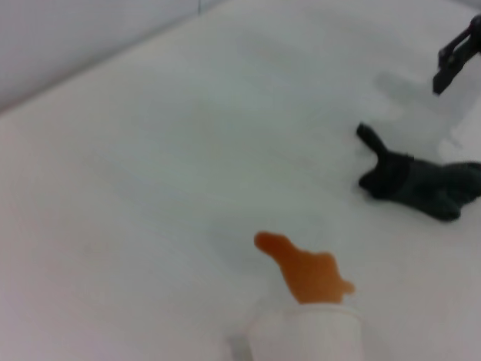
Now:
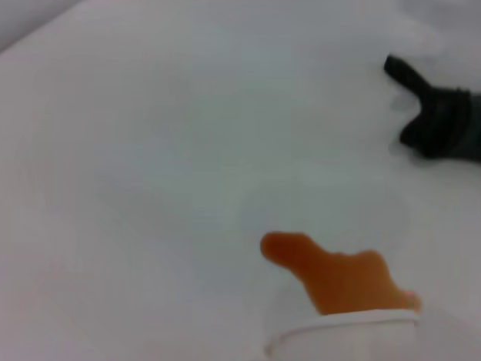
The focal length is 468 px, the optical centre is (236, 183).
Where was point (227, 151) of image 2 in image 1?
[238, 171]
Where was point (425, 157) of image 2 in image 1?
[374, 197]
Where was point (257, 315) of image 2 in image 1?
[248, 283]
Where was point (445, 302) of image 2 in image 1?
[371, 293]
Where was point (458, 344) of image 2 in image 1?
[375, 319]
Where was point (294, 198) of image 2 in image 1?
[281, 212]
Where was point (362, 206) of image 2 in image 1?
[327, 224]
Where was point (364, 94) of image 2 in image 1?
[339, 147]
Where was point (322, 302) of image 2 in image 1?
[291, 281]
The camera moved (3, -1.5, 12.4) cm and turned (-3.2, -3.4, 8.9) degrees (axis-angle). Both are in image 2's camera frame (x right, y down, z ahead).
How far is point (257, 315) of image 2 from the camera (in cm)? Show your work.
Match in image 1: (248, 283)
Lens distortion: small
Without the rotation = (248, 283) rotated by (3.2, 3.4, -8.9) degrees = (289, 251)
Disparity in y = 251 - 315 = -64 px
Pixels from centre = 251 - 183 = 68 px
Depth = (focal length * move down - pixels from centre * move ahead) / disparity = (468 * (-1.5) - 68 * 12.4) / (-64) = (-702 - 843.2) / (-64) = -1545.2 / (-64) = 24.1 cm
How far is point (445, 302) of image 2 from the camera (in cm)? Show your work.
Match in image 1: (371, 293)
Lens distortion: small
Without the rotation = (371, 293) rotated by (3.2, 3.4, -8.9) degrees = (414, 243)
Disparity in y = 243 - 302 = -59 px
Pixels from centre = 243 - 183 = 60 px
Depth = (focal length * move down - pixels from centre * move ahead) / disparity = (468 * (-1.5) - 60 * 12.4) / (-59) = (-702 - 744) / (-59) = -1446 / (-59) = 24.5 cm
